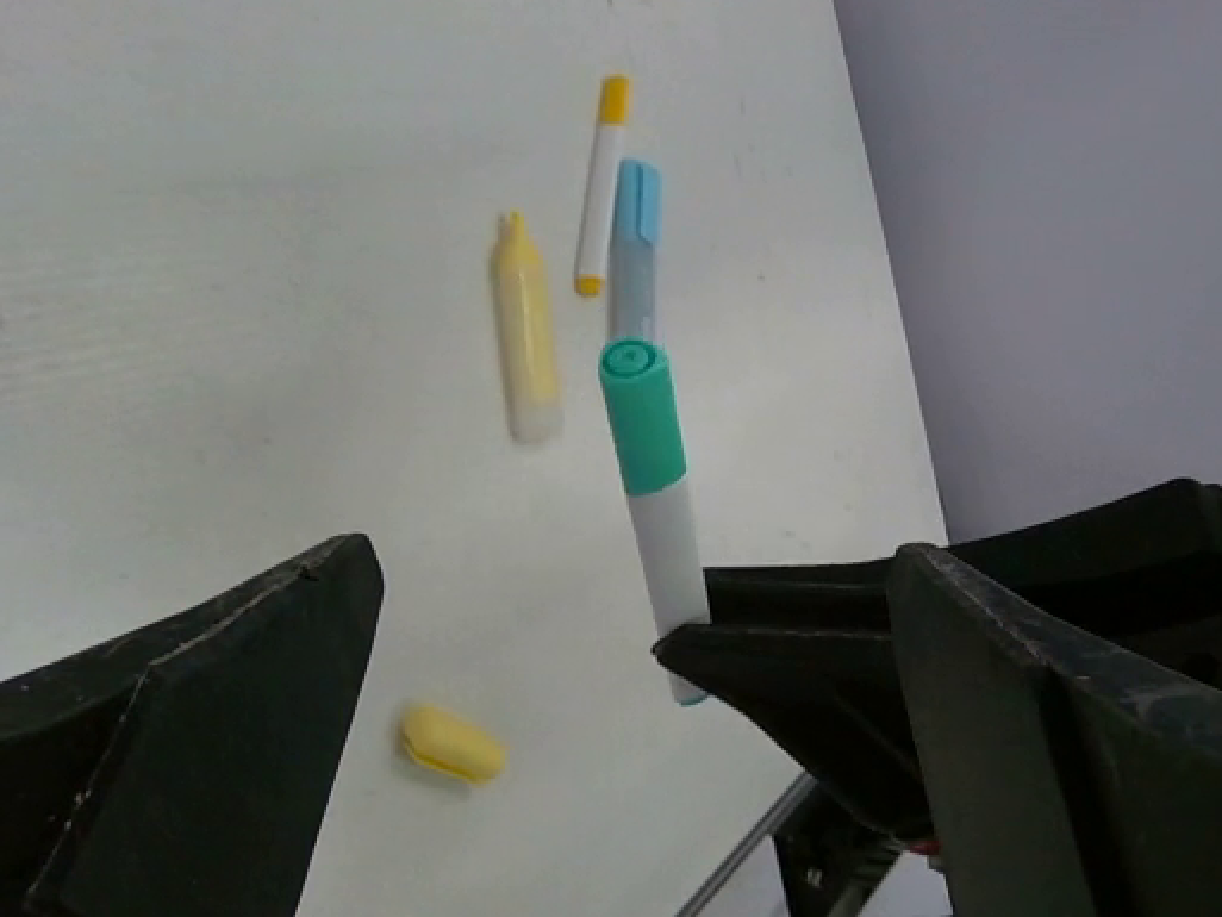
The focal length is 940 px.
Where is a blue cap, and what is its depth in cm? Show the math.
Pixel: (637, 217)
Opposite edges: (636, 238), (640, 160)
Span in the image = √((640 − 636)² + (238 − 160)²) = 78 px
Physical span ≈ 4.2 cm
Depth = focal length × physical span ÷ span in the image = 940 × 4.2 ÷ 78 = 50.6 cm
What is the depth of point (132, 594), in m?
0.292
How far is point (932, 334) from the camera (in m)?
0.792
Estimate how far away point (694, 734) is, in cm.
50.3
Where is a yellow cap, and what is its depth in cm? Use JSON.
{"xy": [615, 89], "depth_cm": 48.7}
